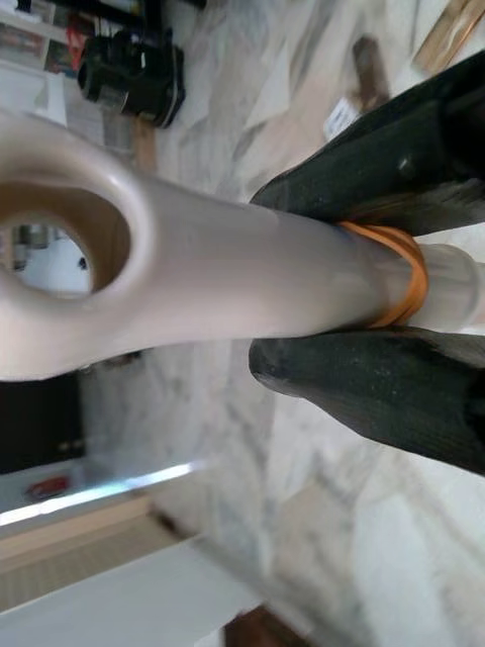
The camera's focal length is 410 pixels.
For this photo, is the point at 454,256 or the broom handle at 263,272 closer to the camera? The broom handle at 263,272.
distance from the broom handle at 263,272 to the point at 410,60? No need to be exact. 1106 mm.
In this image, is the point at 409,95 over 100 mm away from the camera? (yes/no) No.
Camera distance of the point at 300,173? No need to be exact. 77 mm.
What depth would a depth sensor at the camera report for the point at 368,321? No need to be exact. 71 mm.
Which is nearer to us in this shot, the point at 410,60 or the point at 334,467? The point at 410,60.
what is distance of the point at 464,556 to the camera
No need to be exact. 862 mm.
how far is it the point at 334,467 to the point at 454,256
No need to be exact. 1160 mm.
